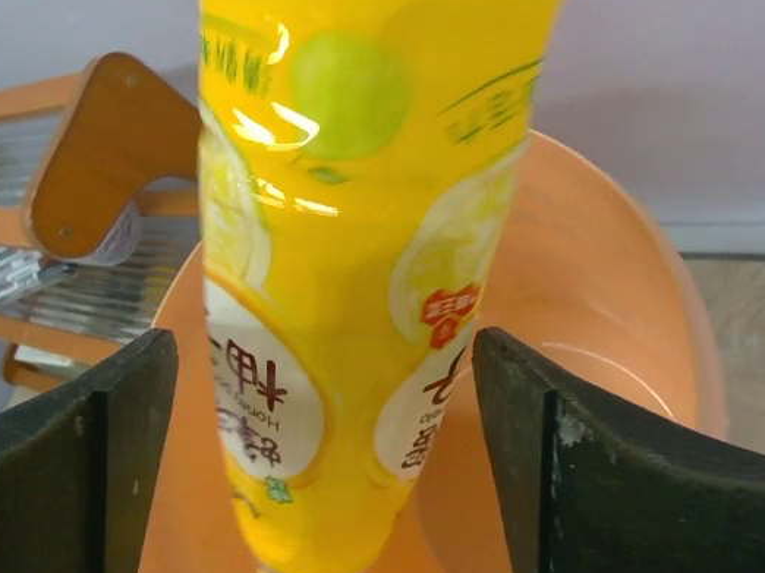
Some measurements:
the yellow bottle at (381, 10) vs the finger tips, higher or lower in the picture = higher
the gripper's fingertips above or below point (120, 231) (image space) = below
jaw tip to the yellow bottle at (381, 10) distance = 3 in
